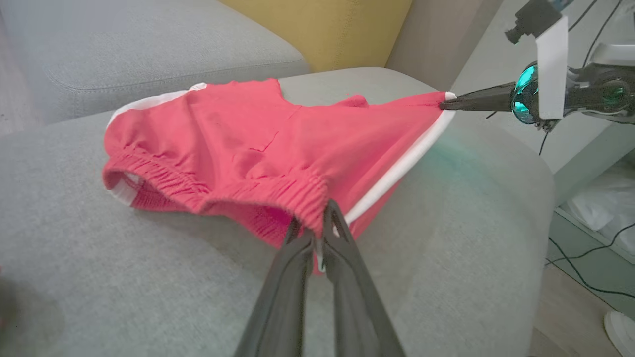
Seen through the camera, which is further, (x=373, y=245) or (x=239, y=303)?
(x=373, y=245)

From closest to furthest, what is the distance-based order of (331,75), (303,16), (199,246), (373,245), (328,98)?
(199,246), (373,245), (328,98), (331,75), (303,16)

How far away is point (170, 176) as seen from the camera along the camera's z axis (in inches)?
6.16

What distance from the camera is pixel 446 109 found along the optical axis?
305 millimetres

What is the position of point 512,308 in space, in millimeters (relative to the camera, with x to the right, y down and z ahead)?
(189, 116, 228)

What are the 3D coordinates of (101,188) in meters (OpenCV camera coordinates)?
(-0.178, -0.001, 0.192)

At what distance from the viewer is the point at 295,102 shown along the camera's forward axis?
1.169 ft

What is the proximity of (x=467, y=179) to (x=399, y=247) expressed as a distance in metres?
0.184

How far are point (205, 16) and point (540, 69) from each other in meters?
0.711

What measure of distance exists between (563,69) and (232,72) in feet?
1.709

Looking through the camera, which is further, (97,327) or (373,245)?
(373,245)

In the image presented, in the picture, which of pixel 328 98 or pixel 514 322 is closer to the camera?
pixel 514 322

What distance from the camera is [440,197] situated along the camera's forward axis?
28.7cm

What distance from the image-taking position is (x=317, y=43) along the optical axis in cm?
67.0

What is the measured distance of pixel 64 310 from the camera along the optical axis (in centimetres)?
13.3

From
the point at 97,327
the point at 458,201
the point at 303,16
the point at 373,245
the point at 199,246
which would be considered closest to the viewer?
the point at 97,327

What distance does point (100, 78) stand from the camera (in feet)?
1.214

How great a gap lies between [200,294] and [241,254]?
0.123 feet

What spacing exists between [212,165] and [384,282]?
167 millimetres

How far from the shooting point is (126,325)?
0.136 metres

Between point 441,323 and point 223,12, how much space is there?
0.872 m

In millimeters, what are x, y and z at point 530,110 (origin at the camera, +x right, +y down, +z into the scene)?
(220, -83, 244)

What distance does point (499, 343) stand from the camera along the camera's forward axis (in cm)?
20.1
